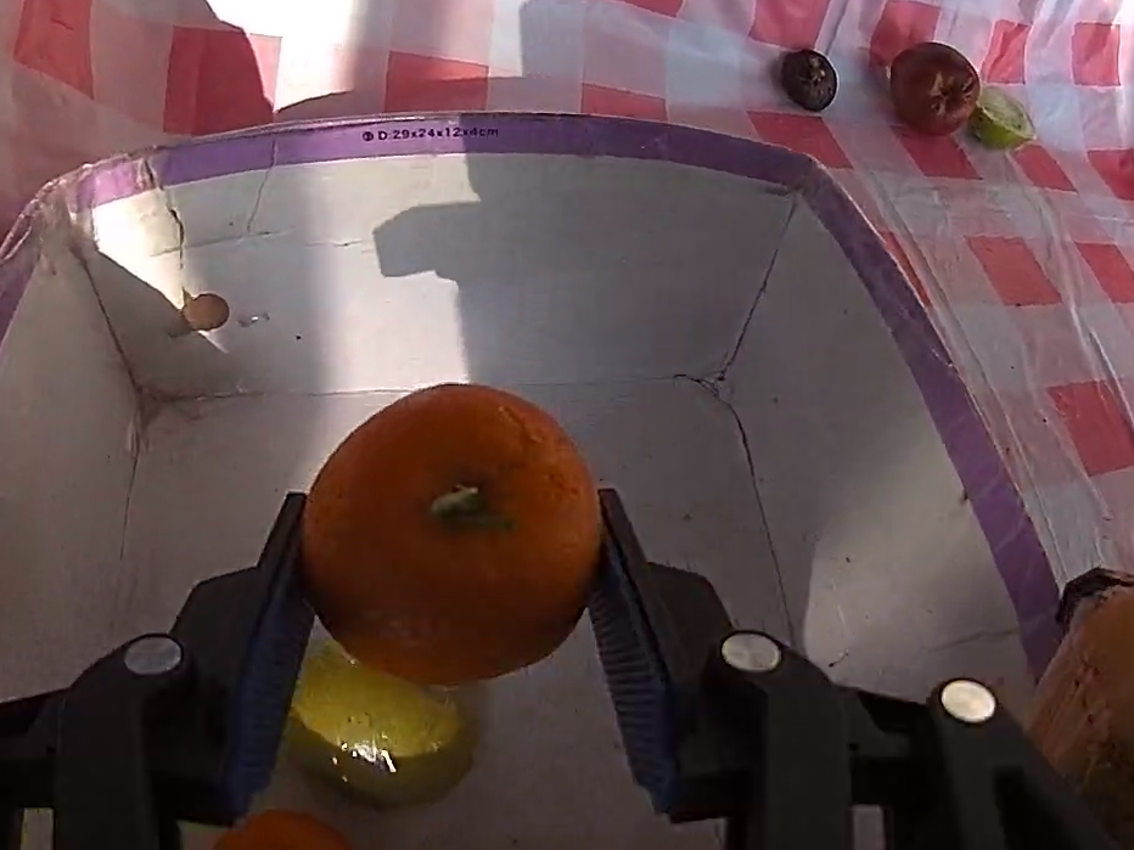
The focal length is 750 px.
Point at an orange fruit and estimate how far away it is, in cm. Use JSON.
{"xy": [455, 514], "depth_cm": 9.2}
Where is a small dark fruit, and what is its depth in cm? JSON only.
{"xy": [807, 76], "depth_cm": 42.8}
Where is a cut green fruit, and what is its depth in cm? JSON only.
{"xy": [1003, 124], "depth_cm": 40.7}
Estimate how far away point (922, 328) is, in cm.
17.1
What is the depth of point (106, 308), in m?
0.24
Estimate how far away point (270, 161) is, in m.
0.22
